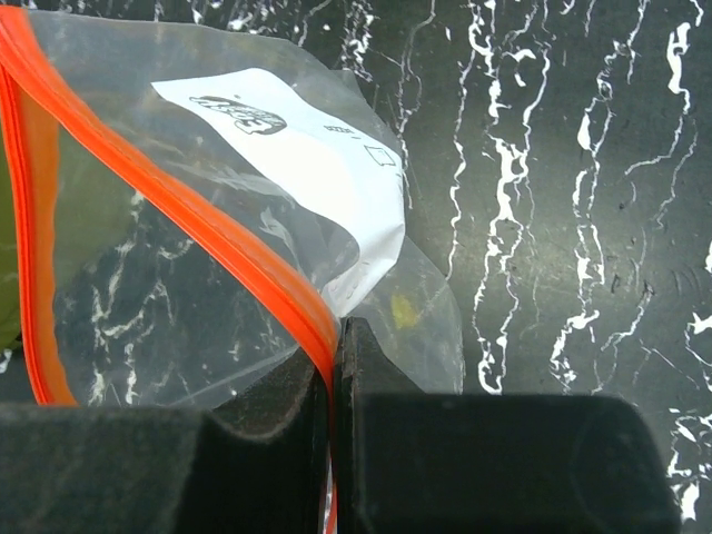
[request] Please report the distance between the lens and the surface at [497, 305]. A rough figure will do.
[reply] 0.36 metres.
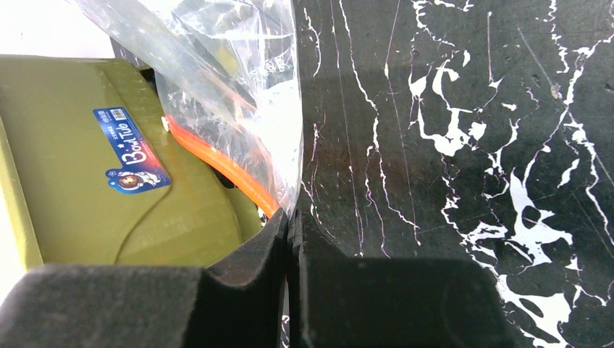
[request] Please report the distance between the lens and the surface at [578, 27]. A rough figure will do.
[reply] 0.10 metres.
